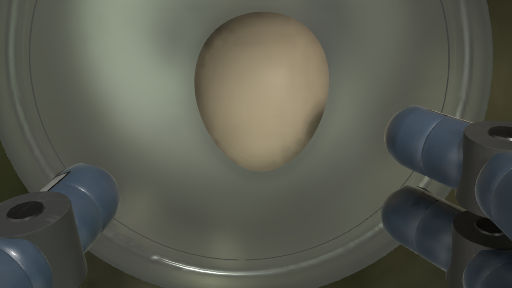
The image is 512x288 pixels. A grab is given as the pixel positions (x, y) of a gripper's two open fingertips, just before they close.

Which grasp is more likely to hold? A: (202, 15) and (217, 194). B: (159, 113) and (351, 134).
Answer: B

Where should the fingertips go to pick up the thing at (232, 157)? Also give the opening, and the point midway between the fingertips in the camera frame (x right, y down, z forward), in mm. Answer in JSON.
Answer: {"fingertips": [[167, 99], [355, 88]], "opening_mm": 68, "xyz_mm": [2, -18, 174]}

